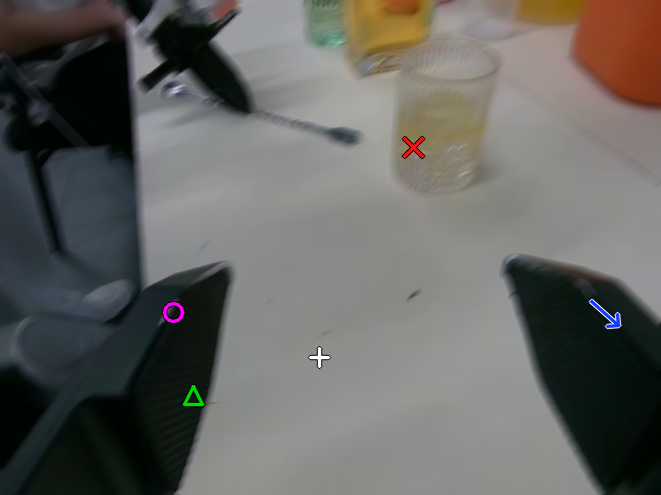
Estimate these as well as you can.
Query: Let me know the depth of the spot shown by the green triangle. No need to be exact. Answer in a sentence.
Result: In this image, the depth of the spot shown by the green triangle is roughly 8 cm.
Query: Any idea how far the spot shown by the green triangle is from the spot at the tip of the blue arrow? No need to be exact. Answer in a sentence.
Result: Measured in 3D, the distance from the spot shown by the green triangle to the spot at the tip of the blue arrow is 8 cm.
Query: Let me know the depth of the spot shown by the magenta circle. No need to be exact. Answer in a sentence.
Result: The image puts the spot shown by the magenta circle at a depth of 7 cm.
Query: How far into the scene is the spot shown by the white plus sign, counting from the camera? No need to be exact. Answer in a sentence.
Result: Looking through the camera, the spot shown by the white plus sign is about 23 cm away.
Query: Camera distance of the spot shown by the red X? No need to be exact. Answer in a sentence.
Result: The spot shown by the red X appears at a camera distance of 31 cm.
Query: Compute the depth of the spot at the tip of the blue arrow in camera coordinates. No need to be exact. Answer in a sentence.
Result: The spot at the tip of the blue arrow appears at a camera distance of 7 cm.
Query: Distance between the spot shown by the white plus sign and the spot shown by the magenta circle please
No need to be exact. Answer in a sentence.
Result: The estimated distance from the spot shown by the magenta circle to the spot shown by the white plus sign is 17 cm.
